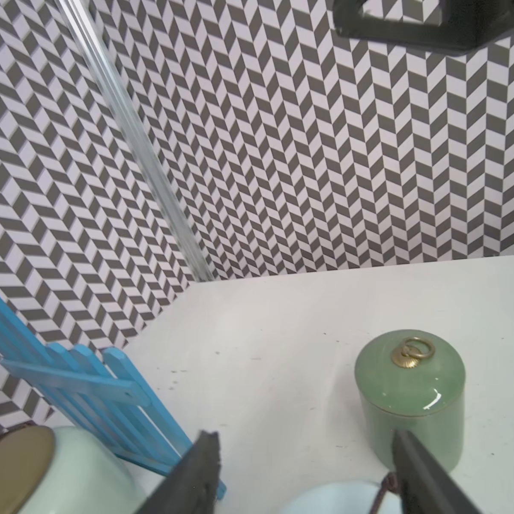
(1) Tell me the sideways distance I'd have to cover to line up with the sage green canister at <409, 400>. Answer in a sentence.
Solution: Lining my fingers up with the sage green canister at <409, 400> takes a sideways move of 8.1 centimeters right.
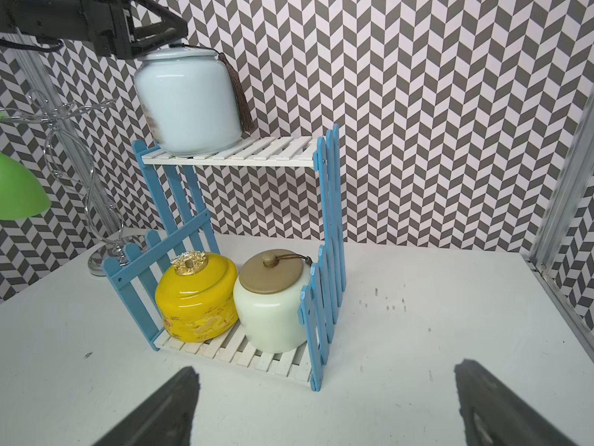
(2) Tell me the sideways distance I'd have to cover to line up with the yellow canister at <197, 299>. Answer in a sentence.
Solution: Lining my fingers up with the yellow canister at <197, 299> takes a sideways move of 17.2 centimeters left.
